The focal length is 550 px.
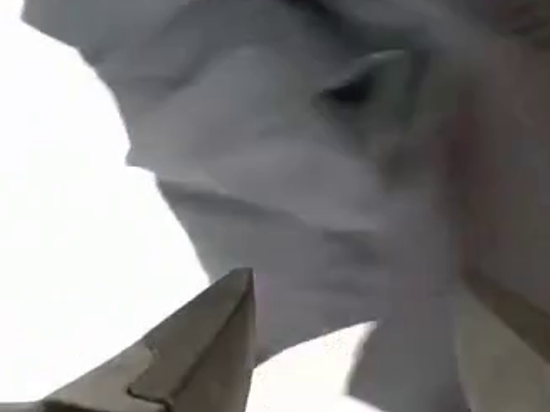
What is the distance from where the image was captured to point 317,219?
21.8 cm

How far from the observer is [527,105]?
7.72 inches

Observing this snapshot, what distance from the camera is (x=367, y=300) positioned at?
0.224 m

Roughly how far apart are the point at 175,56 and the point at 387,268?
122 mm

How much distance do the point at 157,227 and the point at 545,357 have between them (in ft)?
0.785

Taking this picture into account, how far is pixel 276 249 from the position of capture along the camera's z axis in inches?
8.94

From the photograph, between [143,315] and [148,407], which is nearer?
[148,407]

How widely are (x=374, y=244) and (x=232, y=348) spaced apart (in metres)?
0.144

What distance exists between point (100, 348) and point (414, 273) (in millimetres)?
174

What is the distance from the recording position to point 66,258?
0.298 meters

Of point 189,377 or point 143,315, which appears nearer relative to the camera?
point 189,377

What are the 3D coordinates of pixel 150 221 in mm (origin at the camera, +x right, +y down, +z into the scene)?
(-65, 8, 288)

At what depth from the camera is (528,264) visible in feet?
0.679

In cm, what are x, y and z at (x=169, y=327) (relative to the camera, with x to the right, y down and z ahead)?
(-1.5, 1.7, 7.9)

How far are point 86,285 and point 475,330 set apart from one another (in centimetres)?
24.7

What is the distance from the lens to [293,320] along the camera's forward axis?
231 millimetres

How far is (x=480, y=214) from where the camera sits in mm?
208

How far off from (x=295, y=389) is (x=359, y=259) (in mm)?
87

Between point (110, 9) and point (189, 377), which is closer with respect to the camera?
point (189, 377)

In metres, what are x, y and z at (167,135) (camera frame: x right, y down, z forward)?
(-0.043, -0.028, 0.221)

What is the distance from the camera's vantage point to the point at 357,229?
217 millimetres
